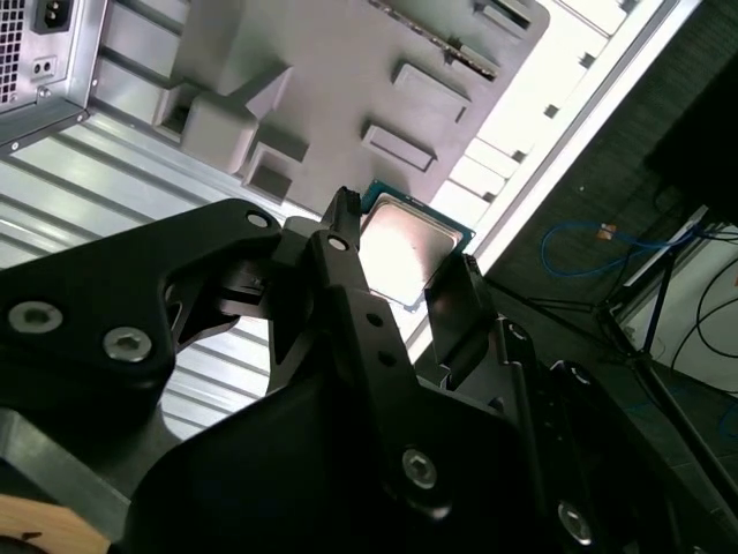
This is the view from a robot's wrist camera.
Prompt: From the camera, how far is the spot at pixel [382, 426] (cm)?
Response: 7

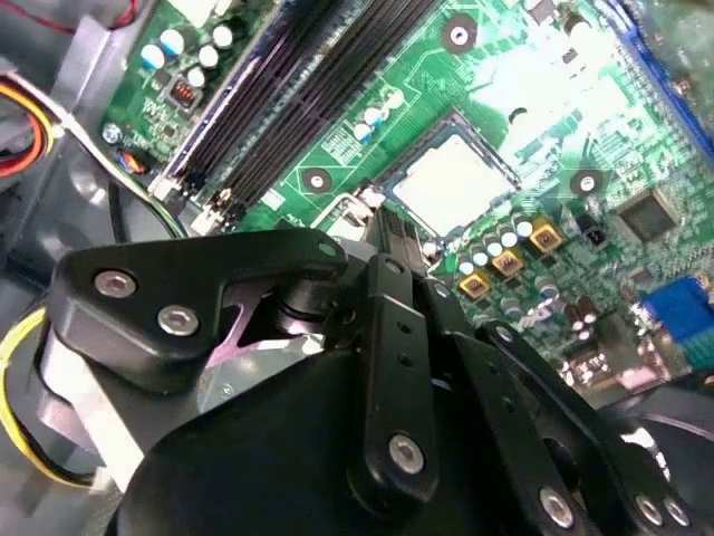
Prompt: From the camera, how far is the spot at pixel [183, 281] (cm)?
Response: 8

